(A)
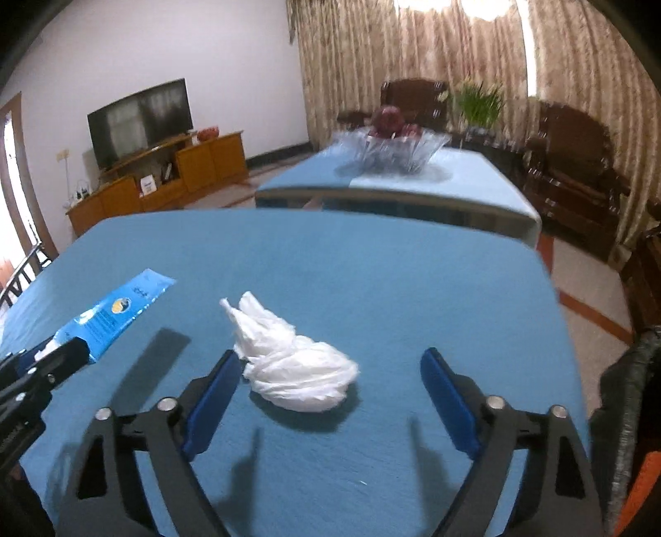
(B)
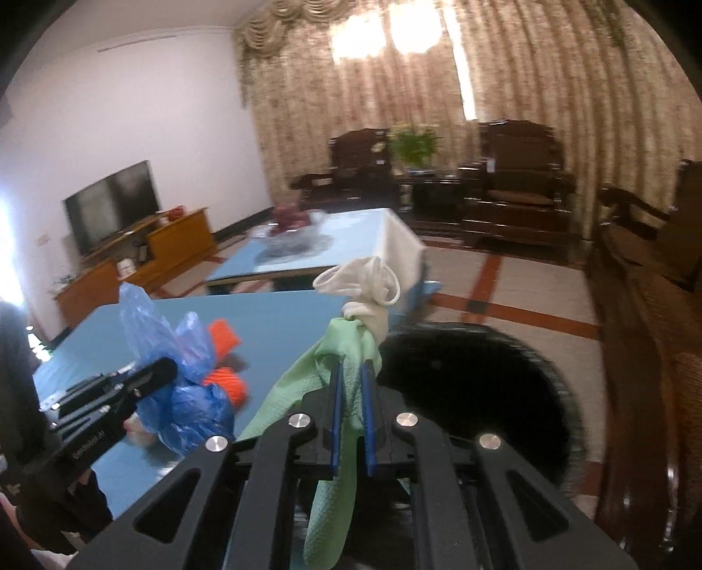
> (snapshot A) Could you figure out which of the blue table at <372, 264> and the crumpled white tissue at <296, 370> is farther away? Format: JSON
{"estimate": "blue table"}
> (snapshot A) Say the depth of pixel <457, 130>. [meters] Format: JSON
{"estimate_m": 1.911}
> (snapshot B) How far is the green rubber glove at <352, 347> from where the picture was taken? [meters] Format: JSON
{"estimate_m": 0.126}
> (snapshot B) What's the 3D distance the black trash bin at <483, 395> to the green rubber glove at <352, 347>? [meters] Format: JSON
{"estimate_m": 0.311}
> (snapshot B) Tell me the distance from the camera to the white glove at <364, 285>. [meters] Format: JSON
{"estimate_m": 0.147}
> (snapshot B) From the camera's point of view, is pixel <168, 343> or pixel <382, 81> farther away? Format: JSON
{"estimate": "pixel <382, 81>"}
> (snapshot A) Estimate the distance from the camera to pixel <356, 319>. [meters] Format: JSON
{"estimate_m": 0.198}
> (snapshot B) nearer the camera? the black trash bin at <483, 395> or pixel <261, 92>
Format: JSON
{"estimate": "black trash bin at <483, 395>"}
